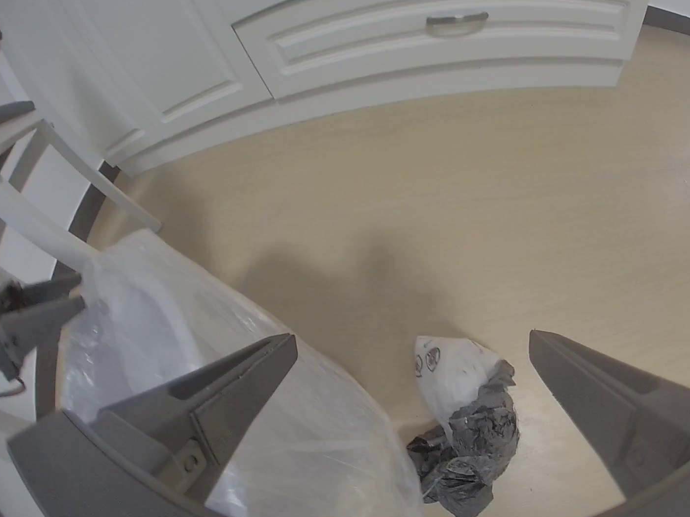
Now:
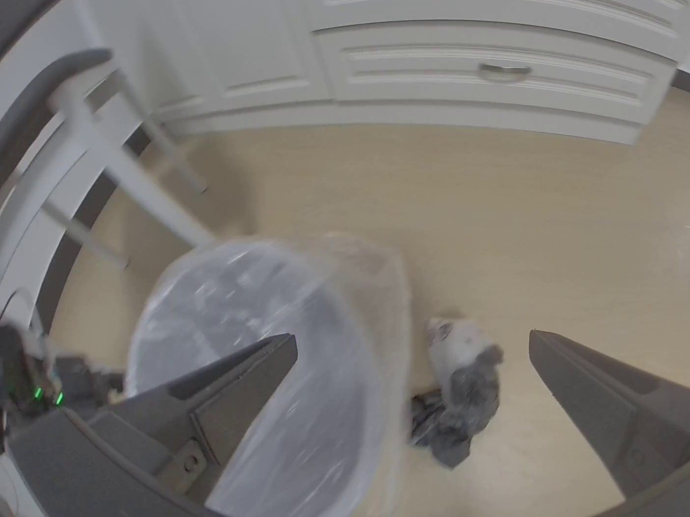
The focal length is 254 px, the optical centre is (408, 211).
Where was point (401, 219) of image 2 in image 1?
[365, 218]
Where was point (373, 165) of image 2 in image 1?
[327, 161]
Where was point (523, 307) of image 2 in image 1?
[531, 300]
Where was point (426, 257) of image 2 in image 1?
[401, 259]
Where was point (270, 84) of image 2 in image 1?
[205, 97]
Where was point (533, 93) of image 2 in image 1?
[496, 44]
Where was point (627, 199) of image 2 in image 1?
[628, 147]
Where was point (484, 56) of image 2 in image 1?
[430, 9]
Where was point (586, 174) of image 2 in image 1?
[576, 126]
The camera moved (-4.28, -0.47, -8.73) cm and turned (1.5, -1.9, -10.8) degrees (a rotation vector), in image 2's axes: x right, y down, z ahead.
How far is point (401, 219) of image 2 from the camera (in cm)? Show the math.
In image 1: (365, 218)
Lens distortion: small
With the camera's turn undone = (365, 218) rotated by (-1.5, 1.9, 10.8) degrees = (372, 217)
Parallax in x = 372 - 401 = -29 px
Pixels from centre = 372 - 408 = -36 px
Depth = (focal length * move right - pixels from centre * move ahead) / parallax = (254 * (-4.28) - (-36) * (-8.73)) / (-29) = (-1087.12 - 314.28) / (-29) = -1401.4 / (-29) = 48.3 cm
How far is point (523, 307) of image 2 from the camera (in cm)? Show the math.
In image 1: (531, 300)
Lens distortion: too large to triangulate
Depth ≈ 36.5 cm
